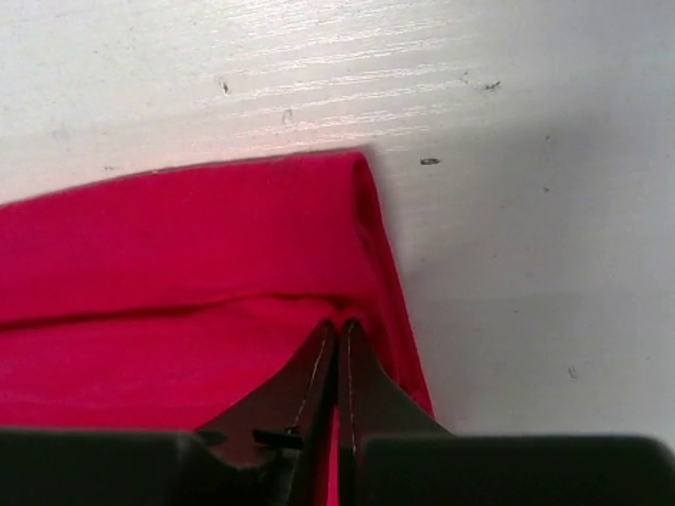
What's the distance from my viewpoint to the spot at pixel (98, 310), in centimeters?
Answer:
17.5
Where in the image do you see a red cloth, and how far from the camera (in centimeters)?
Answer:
(121, 294), 17.0cm
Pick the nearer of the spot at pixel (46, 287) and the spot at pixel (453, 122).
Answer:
spot at pixel (453, 122)
